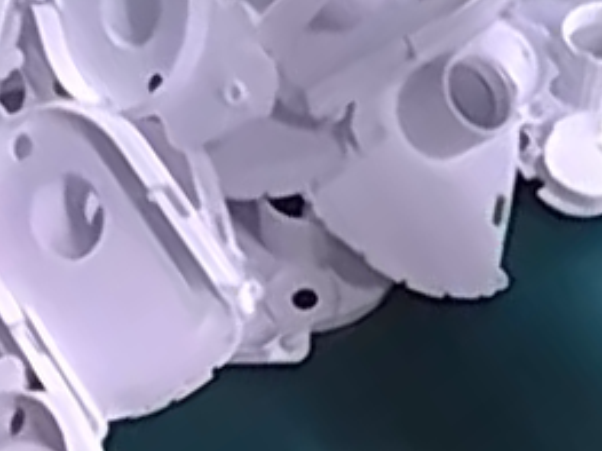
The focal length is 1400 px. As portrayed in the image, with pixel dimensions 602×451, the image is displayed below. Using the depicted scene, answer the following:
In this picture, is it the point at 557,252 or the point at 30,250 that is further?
the point at 557,252

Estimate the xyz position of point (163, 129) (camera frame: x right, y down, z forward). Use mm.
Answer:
(-39, -27, 396)

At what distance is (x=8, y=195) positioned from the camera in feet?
1.280

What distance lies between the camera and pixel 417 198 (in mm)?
412

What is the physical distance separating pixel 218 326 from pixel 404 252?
7.0 cm

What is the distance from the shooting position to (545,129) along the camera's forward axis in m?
0.448

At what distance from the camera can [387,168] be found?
1.330 feet

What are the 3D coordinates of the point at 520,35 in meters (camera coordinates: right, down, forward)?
(0.070, -0.061, 0.454)

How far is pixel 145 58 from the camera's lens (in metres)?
0.394

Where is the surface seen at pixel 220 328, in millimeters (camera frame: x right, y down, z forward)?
(-21, 27, 368)

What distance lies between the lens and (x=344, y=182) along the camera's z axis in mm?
401

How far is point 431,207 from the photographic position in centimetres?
41.5

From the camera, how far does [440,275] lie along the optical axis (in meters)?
0.417

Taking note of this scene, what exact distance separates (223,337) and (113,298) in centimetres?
3.4

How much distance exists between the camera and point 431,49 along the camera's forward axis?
38.9 centimetres

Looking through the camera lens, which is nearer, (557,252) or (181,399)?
(181,399)

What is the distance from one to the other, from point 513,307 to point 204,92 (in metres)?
0.116

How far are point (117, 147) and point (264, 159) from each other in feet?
0.174

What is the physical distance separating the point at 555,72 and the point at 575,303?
7.7 cm

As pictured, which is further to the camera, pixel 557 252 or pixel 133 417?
pixel 557 252
